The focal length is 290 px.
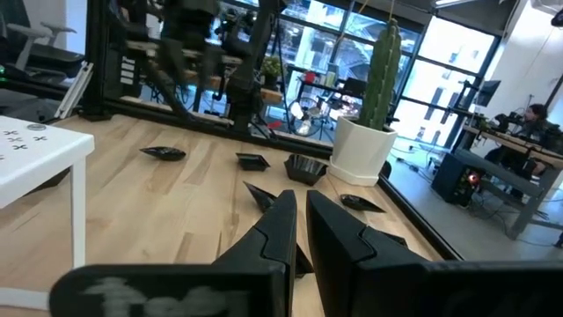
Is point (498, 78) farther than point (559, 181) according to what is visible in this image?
Yes

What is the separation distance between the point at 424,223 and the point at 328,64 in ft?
12.723

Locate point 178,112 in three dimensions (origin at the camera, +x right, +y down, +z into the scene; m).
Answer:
(-0.264, -0.115, 0.735)

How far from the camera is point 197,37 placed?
16.61 inches

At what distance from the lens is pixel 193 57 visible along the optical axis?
1.388ft

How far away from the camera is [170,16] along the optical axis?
1.316 ft

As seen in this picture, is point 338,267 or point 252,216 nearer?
point 338,267

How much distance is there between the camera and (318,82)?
13.373 feet

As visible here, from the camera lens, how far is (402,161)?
466.3 centimetres

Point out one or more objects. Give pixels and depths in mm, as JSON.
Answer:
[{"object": "white perforated tray", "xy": [25, 140], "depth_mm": 168}]

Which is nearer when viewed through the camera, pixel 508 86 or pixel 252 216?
pixel 252 216

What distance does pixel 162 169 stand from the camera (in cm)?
50.3

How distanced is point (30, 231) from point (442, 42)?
16.606 feet

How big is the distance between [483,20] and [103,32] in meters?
5.072

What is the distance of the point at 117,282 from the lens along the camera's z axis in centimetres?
3.5

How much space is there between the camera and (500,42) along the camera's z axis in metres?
4.078

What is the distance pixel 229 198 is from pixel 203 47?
23.9cm

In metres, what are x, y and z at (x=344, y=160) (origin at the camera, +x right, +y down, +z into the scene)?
(0.151, 0.009, 0.675)
